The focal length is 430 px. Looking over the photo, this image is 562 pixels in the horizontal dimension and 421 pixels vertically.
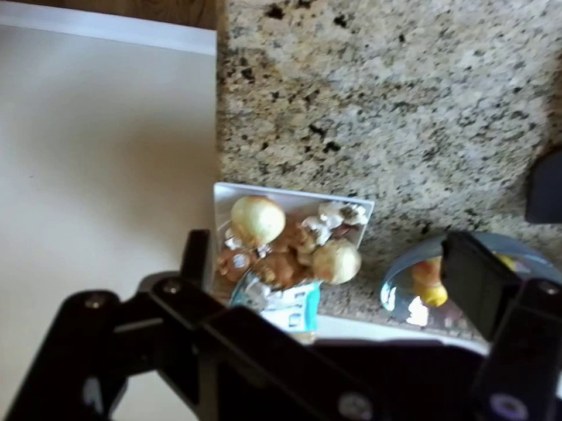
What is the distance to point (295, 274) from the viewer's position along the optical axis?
852 mm

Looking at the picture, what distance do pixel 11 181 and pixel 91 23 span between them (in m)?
0.75

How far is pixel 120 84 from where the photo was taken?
51.76 inches

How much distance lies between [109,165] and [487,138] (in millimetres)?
878

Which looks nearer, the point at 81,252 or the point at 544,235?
the point at 544,235

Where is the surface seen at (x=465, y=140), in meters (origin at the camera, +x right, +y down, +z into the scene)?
(0.268, -0.102, 0.650)

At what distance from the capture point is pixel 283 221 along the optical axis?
0.75 meters

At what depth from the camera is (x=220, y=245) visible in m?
0.88

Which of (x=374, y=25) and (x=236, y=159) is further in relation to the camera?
(x=236, y=159)

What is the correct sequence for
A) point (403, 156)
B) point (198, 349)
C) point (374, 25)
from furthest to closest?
point (403, 156) > point (374, 25) > point (198, 349)

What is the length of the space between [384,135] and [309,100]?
0.13 meters

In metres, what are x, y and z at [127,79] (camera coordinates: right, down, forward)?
(-0.489, -0.417, 1.336)

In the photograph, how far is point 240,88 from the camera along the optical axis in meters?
0.61

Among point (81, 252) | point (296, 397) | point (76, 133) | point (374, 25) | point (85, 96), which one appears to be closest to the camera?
point (296, 397)

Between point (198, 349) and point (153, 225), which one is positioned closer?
point (198, 349)

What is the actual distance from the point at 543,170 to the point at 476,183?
9.1 centimetres

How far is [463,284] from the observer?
0.499 ft

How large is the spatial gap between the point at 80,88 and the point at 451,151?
1.11 metres

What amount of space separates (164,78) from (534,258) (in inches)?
44.54

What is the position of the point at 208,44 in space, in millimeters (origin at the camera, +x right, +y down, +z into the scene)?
(-257, -589, 1505)

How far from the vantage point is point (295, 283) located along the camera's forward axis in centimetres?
83.9

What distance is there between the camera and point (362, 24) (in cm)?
52.7

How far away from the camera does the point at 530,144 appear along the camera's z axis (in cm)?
64.4
